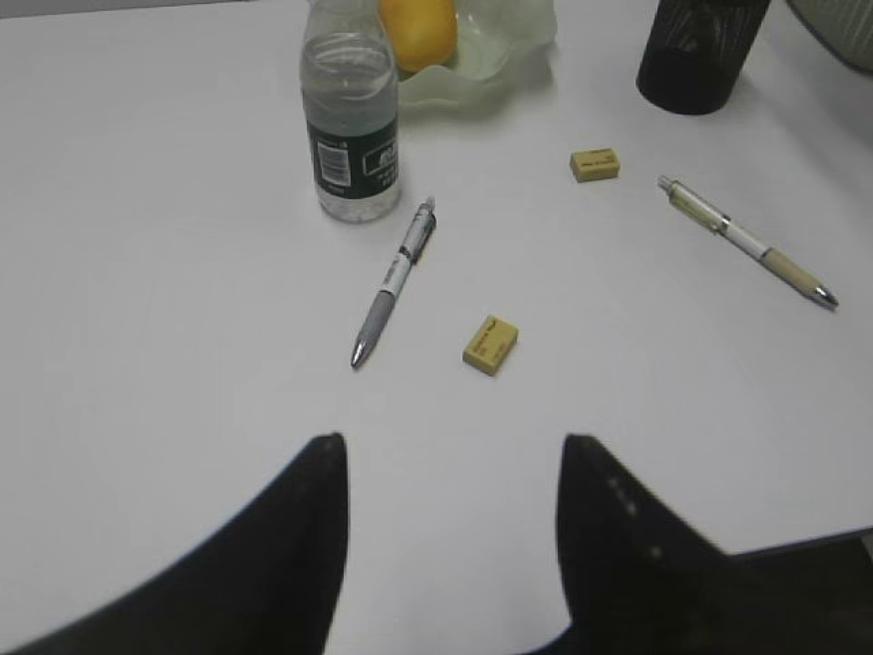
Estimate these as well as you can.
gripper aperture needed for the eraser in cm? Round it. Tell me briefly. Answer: 2 cm
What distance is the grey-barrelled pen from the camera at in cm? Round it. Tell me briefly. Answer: The grey-barrelled pen sits about 43 cm away.
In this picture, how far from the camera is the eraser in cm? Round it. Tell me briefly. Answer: About 40 cm.
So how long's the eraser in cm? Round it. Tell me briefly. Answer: Somewhere around 3 cm.
